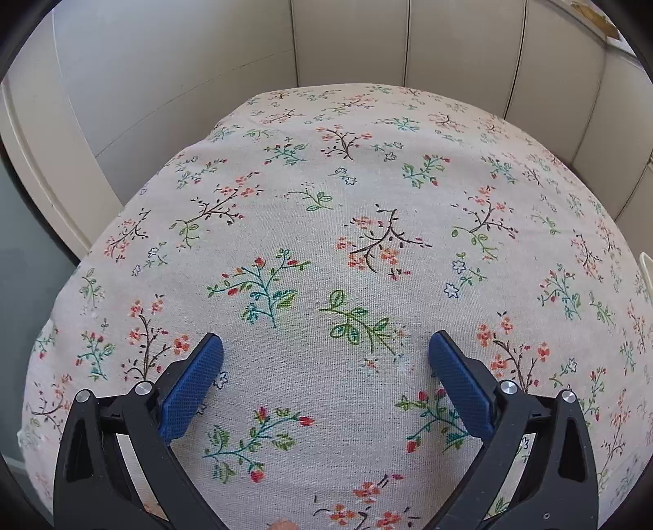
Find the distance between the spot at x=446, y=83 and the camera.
approximately 0.629 meters
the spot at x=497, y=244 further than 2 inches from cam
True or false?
true
